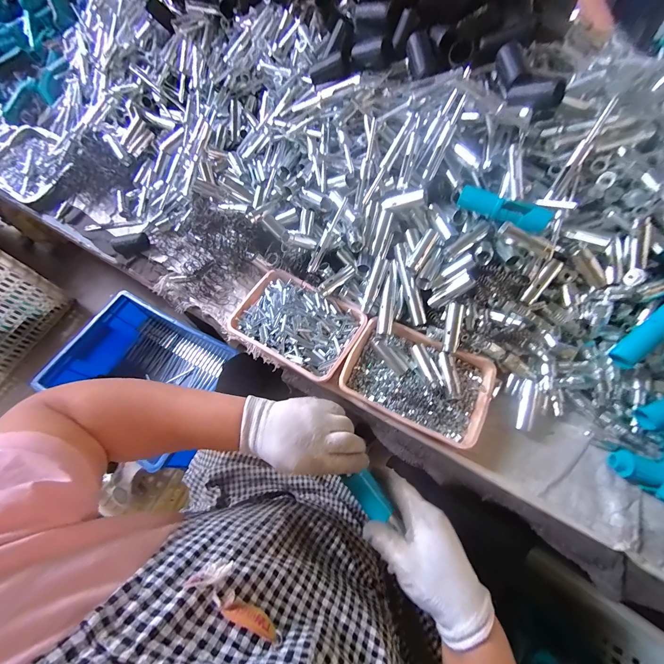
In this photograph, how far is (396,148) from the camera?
1.490 ft

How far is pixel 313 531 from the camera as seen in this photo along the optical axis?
350 millimetres

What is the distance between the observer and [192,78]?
631 millimetres

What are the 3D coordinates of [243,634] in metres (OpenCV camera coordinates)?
(-0.061, 0.208, 0.205)

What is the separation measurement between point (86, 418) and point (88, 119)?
2.560ft

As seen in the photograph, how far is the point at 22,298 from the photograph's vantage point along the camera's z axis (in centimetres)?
112.3

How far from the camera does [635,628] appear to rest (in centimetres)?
59.7

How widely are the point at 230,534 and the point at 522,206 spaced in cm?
51.5

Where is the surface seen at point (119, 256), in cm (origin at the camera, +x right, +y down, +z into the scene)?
(-43.9, -15.5, 61.8)

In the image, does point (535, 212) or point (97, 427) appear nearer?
point (97, 427)

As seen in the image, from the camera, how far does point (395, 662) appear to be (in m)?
0.255

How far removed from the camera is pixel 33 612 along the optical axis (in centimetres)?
16.3

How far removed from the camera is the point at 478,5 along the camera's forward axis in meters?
0.445

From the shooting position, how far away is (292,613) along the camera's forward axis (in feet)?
0.781

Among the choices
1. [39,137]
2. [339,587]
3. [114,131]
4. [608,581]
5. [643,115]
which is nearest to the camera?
[339,587]

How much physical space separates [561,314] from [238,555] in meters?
0.500

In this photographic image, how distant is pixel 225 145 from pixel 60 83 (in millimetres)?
550

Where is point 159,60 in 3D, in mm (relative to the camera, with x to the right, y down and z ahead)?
(-374, -589, 647)

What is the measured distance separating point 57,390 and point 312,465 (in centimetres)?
27.4

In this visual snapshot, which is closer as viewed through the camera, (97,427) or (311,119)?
(97,427)

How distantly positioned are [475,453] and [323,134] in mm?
555

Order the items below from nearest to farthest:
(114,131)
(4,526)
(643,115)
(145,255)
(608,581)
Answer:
(4,526)
(608,581)
(643,115)
(145,255)
(114,131)

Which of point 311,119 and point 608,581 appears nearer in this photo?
point 608,581
